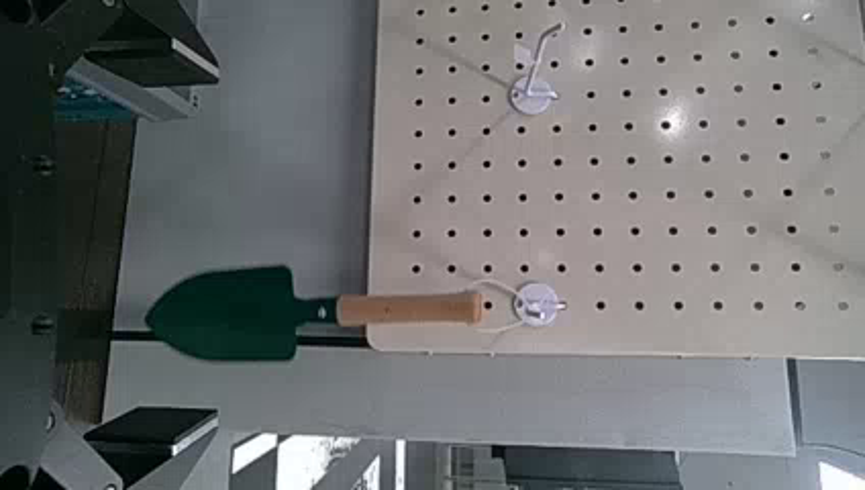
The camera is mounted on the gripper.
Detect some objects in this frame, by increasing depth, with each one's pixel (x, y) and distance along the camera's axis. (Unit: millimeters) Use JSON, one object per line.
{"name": "white hook", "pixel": [535, 305], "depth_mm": 343}
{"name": "white pegboard", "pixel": [688, 176], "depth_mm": 347}
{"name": "white hook", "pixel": [529, 94], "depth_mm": 365}

